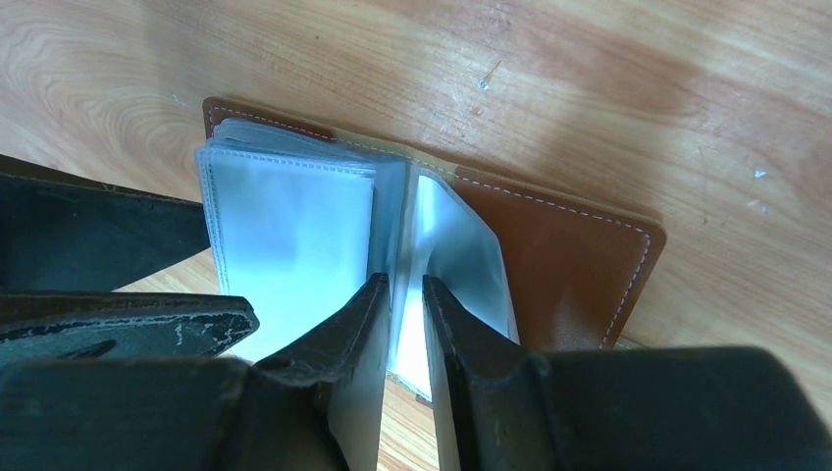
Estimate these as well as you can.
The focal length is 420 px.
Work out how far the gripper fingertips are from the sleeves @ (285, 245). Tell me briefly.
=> Distance from the claw tips to the sleeves @ (285, 245) is estimated at 4.0 centimetres.
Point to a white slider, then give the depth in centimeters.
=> The camera can't see the white slider from here.
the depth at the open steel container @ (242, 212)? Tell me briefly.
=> I don't see an open steel container.
